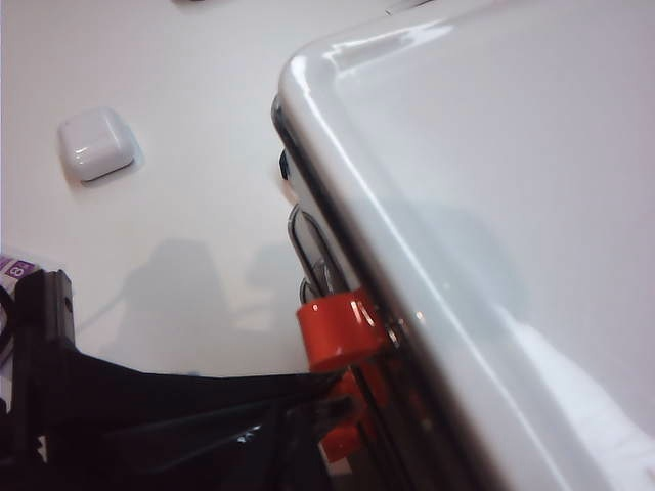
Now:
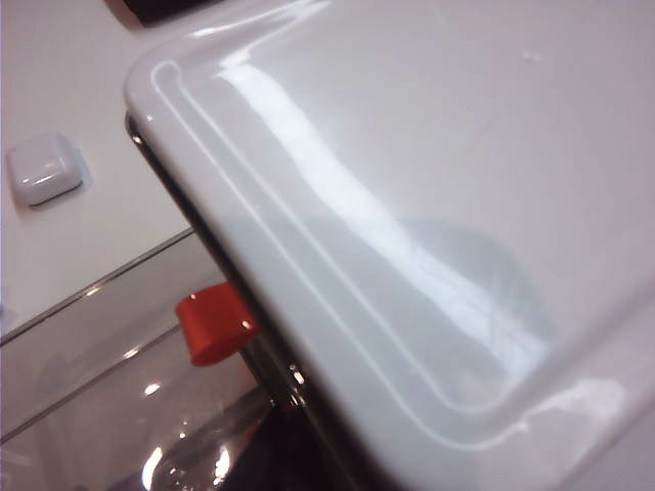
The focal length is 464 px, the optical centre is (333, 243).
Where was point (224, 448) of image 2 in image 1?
hidden
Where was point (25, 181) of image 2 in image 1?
[78, 156]
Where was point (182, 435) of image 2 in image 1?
hidden
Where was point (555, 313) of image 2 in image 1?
out of view
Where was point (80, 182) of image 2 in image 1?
[131, 161]
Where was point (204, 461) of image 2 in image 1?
hidden
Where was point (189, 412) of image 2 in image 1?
hidden
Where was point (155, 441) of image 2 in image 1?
hidden
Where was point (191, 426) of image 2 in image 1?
hidden
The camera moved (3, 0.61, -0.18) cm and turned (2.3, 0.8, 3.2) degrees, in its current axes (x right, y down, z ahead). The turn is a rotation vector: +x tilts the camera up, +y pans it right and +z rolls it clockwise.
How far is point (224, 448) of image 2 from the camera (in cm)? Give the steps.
Same point in image 1: hidden, so can't triangulate
Depth by eye ≈ 22.0 cm
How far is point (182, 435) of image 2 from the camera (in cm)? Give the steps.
Same point in image 1: hidden, so can't triangulate
Depth by eye ≈ 22.5 cm
